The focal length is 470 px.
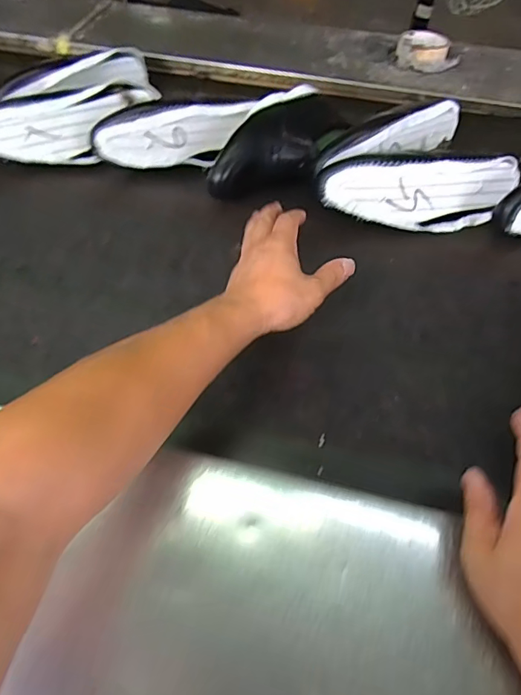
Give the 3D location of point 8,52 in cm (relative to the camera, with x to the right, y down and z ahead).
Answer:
(-47.5, -55.6, 88.2)

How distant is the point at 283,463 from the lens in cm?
41.9

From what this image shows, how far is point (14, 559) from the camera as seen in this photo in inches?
8.49

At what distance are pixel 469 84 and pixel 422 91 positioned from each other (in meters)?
0.087

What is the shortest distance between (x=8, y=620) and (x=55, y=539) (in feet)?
0.128

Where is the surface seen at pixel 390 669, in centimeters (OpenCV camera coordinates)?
(8.4, 20.9, 30.3)

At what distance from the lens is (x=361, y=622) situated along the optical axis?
316 millimetres

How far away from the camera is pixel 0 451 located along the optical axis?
23.1 cm

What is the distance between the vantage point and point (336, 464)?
1.382 feet

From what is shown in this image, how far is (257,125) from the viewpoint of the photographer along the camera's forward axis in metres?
0.600

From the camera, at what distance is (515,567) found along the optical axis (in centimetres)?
28.1

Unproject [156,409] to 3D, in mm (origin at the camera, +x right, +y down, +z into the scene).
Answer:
(-67, 40, 300)

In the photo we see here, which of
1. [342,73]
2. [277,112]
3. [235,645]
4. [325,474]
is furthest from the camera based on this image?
[342,73]

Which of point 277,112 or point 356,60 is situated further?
point 356,60

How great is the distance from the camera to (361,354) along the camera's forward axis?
491 millimetres

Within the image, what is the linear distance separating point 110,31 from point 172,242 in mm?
575

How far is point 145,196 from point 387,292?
0.355 metres

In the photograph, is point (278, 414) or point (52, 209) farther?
point (52, 209)

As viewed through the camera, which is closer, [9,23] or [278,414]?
[278,414]

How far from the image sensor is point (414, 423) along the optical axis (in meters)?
0.448

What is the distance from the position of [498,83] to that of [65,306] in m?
0.793

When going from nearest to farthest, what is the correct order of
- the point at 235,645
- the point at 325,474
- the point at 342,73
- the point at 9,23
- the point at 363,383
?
the point at 235,645
the point at 325,474
the point at 363,383
the point at 342,73
the point at 9,23

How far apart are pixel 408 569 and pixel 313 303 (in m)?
0.217
